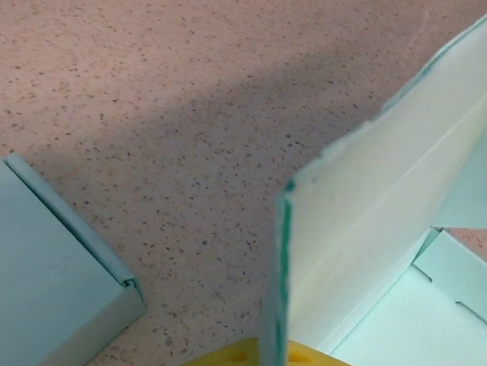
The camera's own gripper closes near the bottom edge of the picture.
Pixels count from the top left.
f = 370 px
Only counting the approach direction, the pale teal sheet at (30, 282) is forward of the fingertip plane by 6.4 cm.
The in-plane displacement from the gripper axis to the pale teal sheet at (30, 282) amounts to 10.7 cm left and 2.5 cm down.
